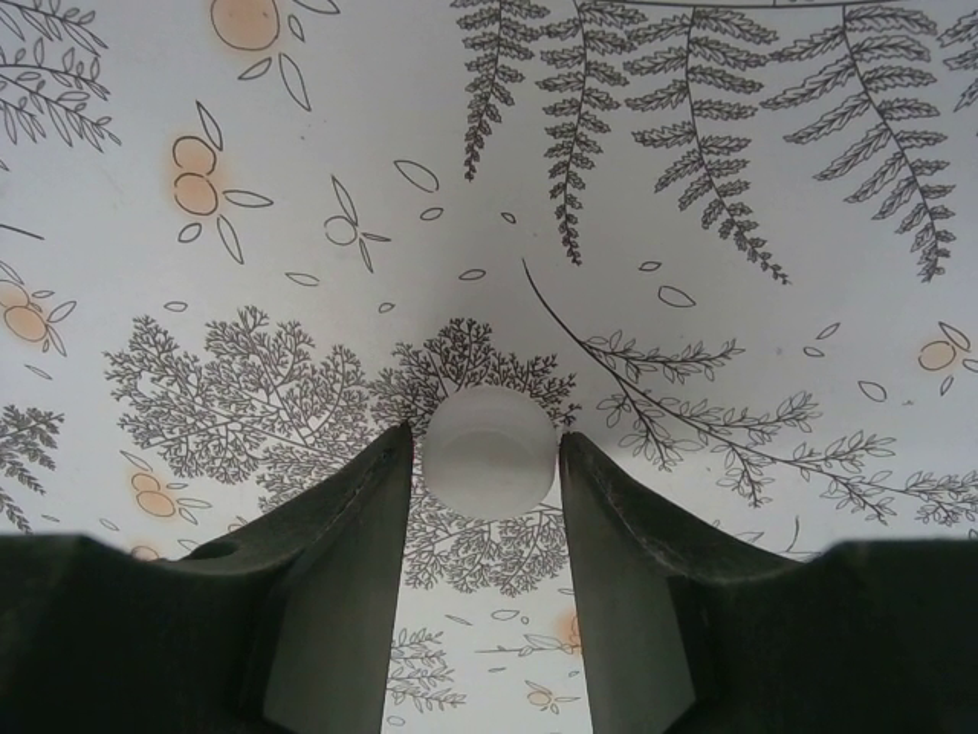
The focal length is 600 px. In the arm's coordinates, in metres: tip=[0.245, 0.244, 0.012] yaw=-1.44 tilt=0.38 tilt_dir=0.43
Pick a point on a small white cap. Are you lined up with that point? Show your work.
Small white cap: pixel (491, 442)
Spot straight below the gripper: (484, 441)
Gap right in the image: about 0.002 m
Gap up in the image: about 0.009 m
Image right, in the arm's axes = (cos(yaw), sin(yaw)) = (cos(-1.44), sin(-1.44)) = (0.130, -0.991)
Image up, in the arm's axes = (-sin(yaw), cos(yaw)) = (0.991, 0.130)
Move = gap right * image right + gap up * image up = 0.002 * (0.130, -0.991) + 0.009 * (0.991, 0.130) = (0.009, -0.001) m
Target = tip + move = (0.245, 0.244) + (0.009, -0.001) = (0.254, 0.243) m
Distance to move = sqrt(0.009^2 + (-0.001)^2) = 0.009 m
Lined up (within 0.02 m)? 0.009 < 0.02, so yes
